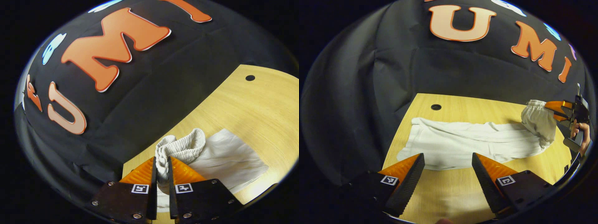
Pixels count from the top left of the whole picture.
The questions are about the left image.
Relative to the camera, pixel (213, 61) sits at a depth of 0.348 metres.
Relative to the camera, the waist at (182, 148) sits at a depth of 0.139 metres.
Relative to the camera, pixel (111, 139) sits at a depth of 0.536 metres.
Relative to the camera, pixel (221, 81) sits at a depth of 0.417 metres.
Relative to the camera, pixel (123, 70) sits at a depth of 0.347 metres.
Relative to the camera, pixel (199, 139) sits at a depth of 0.143 metres.
